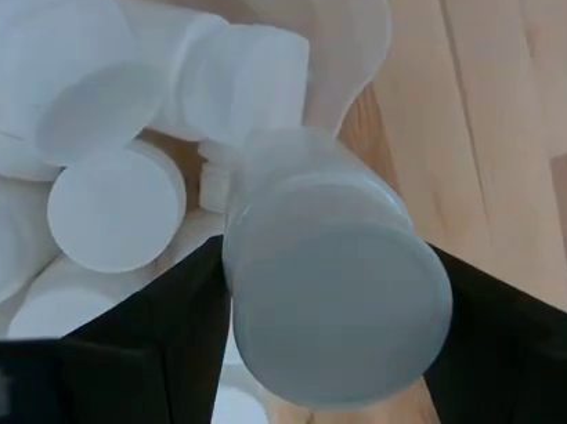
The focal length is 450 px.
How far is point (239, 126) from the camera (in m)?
0.128
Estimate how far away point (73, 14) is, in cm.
11.1
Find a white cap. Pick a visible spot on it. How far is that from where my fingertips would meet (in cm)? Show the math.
Where the fingertips would meet: at (320, 258), depth ≈ 11.0 cm
White cap: at (116, 203), depth ≈ 12.6 cm
Ahead = object depth − fingertip depth = 12.6 − 11.0 = 1.6 cm
Right of the fingertips ≈ -5.6 cm
Down from the fingertips ≈ -1.2 cm
Total distance = √(ahead² + right² + down²) = √(1.6² + (-5.6)² + (-1.2)²) = 5.9 cm
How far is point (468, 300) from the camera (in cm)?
7.3
